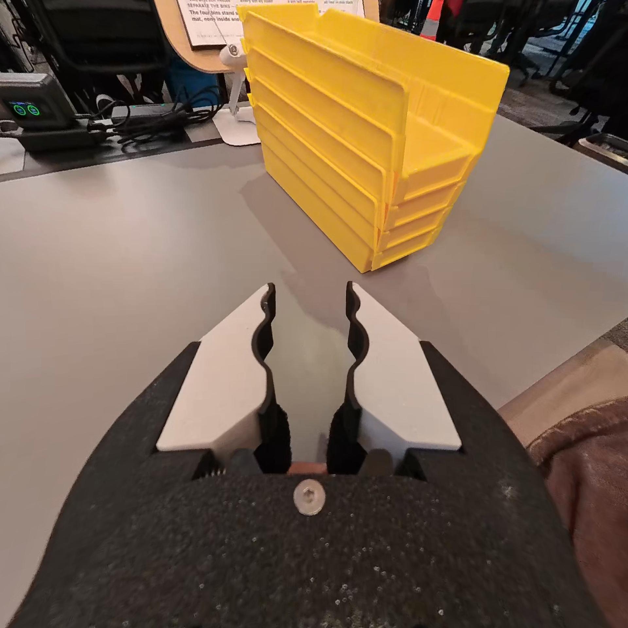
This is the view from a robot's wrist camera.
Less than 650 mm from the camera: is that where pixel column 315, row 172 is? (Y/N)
Y
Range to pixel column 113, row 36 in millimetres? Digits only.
1231
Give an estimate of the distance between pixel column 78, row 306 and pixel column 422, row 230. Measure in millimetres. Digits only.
369
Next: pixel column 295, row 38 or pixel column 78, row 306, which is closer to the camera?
pixel column 295, row 38
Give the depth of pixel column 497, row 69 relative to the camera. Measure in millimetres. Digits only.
201
